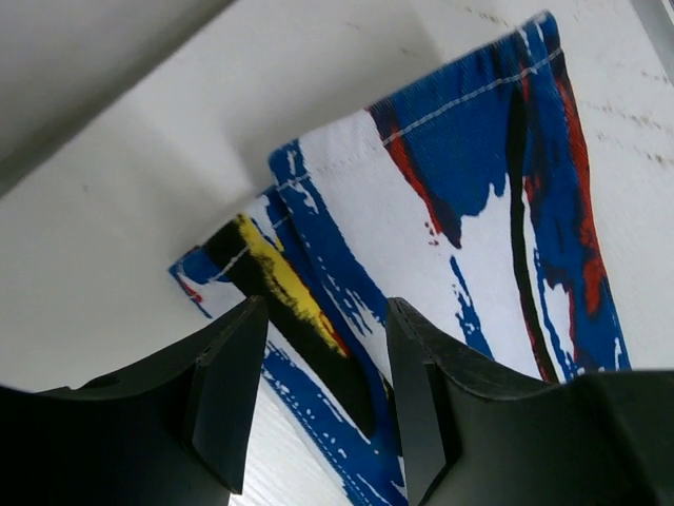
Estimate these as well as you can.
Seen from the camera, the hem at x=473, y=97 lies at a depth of 20 cm.
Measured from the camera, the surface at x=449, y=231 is 20 cm away.
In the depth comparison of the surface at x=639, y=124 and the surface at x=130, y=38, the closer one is the surface at x=130, y=38.
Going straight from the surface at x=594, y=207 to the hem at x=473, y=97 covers 10 cm.
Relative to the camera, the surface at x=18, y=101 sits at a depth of 16 cm.
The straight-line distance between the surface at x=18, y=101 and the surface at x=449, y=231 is 19 cm.
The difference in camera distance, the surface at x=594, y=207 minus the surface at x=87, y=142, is 7 cm.
